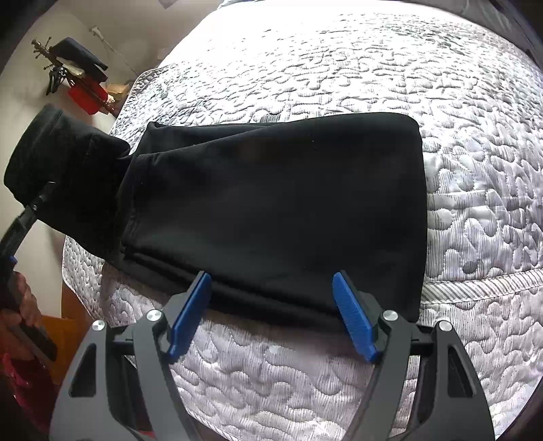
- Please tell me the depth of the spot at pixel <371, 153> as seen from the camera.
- 0.122 metres
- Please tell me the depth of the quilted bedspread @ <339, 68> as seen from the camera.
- 0.202 metres
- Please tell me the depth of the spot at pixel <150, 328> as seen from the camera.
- 0.063 metres
